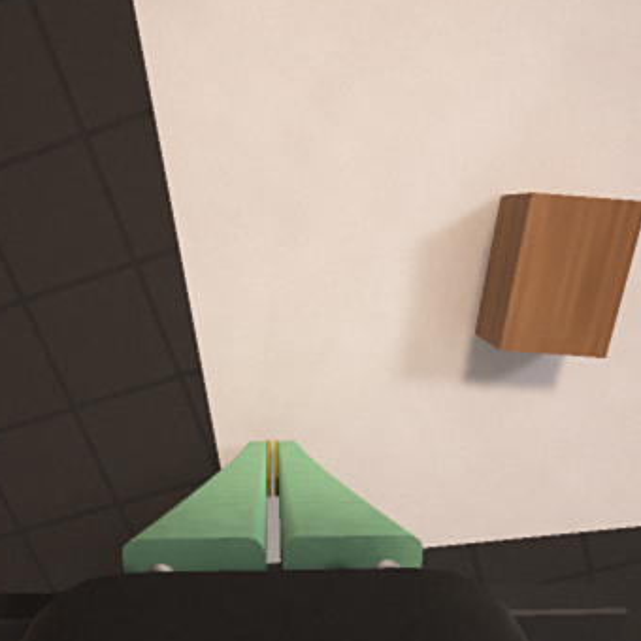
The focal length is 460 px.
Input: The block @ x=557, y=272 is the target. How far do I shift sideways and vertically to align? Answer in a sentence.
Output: Correction is 6.8 cm to the right and 5.2 cm up.
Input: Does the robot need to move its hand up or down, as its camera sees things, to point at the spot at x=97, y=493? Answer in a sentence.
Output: Move the hand down.
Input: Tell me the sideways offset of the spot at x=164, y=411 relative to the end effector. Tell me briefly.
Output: Just about 3.2 cm to the left.
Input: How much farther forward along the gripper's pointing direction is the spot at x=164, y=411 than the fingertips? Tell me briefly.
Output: 0.7 cm or so.
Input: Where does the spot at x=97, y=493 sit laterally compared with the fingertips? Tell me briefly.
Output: Roughly 5.6 cm to the left.
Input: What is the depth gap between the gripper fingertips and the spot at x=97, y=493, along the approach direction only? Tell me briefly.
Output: Roughly 0.8 cm.
